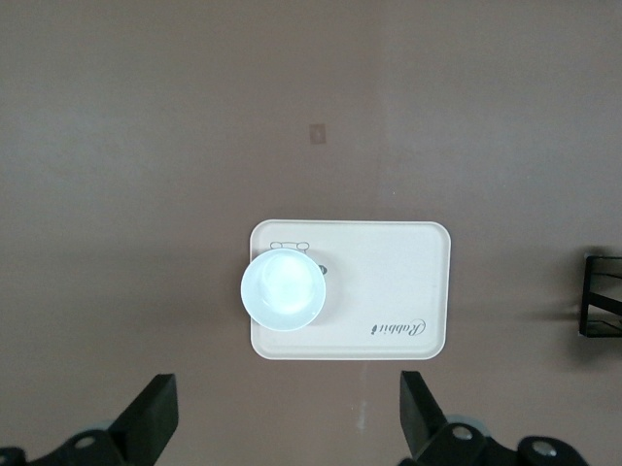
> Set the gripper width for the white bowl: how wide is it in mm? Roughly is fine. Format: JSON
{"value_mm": 118}
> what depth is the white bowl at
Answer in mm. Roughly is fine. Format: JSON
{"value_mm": 569}
